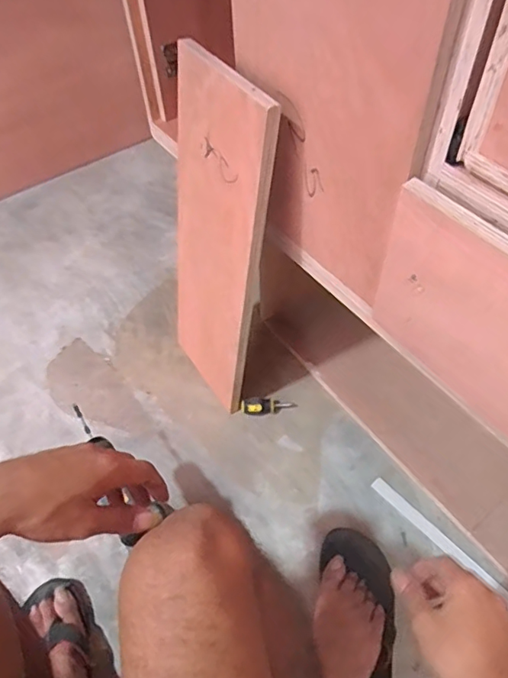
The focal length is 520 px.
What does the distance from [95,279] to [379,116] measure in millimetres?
842

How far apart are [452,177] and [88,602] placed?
2.515 feet

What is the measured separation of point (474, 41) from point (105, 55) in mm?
1165

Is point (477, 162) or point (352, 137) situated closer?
point (477, 162)

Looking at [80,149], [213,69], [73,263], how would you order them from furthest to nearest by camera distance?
1. [80,149]
2. [73,263]
3. [213,69]

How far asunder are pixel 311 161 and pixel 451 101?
0.200 meters

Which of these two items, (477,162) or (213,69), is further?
(213,69)

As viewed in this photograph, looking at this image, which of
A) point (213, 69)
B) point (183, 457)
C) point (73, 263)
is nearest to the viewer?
point (213, 69)

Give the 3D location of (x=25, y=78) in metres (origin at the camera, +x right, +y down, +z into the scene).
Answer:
(-0.557, -0.635, 1.261)

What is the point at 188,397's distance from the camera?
99.4 centimetres

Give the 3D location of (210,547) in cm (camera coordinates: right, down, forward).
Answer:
(-3.4, 15.9, 39.6)

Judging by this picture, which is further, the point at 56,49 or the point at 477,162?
the point at 56,49

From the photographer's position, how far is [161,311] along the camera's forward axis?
111.2 centimetres

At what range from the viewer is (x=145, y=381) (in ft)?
3.373

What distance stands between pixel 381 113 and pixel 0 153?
1.161 metres

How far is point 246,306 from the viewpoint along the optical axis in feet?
2.540

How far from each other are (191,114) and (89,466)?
49.1 cm

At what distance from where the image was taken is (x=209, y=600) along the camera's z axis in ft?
1.221

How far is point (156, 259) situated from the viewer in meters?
1.201

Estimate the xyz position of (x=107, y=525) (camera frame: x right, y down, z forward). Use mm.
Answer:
(-114, 145, 403)

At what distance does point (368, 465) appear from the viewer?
902mm

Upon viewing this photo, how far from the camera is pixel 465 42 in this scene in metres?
0.406

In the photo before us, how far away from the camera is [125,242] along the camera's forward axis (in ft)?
4.078
